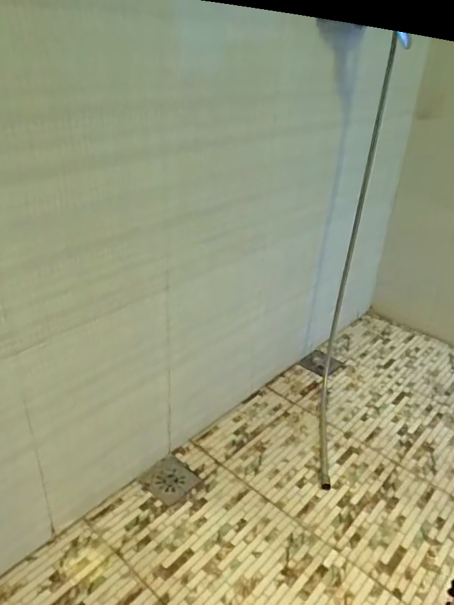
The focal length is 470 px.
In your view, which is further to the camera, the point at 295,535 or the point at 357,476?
the point at 357,476

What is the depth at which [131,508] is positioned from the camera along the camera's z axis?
3.278 ft

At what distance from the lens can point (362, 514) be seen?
39.98 inches

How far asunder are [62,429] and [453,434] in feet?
3.211

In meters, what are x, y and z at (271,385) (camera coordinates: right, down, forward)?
(0.128, 0.238, 1.350)

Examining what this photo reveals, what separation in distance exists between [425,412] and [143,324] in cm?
85.2

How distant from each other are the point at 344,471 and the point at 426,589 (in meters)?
0.283

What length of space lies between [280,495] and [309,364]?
1.622ft

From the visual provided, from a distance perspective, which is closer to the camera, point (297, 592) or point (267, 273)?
point (297, 592)

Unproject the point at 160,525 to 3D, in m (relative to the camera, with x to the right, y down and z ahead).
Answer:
(-0.136, 0.458, 0.967)

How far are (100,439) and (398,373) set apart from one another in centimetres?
91.2

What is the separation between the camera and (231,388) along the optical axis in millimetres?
1259

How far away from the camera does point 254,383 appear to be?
4.335 ft

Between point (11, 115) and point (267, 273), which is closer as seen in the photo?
point (11, 115)

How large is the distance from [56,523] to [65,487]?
0.080m

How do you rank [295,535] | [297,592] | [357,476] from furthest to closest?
1. [357,476]
2. [295,535]
3. [297,592]

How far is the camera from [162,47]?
73.8cm

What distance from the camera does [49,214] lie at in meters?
0.664

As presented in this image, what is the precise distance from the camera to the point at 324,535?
3.188 ft

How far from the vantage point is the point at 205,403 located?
1.195 meters

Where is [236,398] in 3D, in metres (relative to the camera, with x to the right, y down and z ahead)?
(0.026, 0.260, 1.283)

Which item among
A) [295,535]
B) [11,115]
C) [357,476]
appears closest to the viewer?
[11,115]

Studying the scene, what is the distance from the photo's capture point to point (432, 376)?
4.704ft
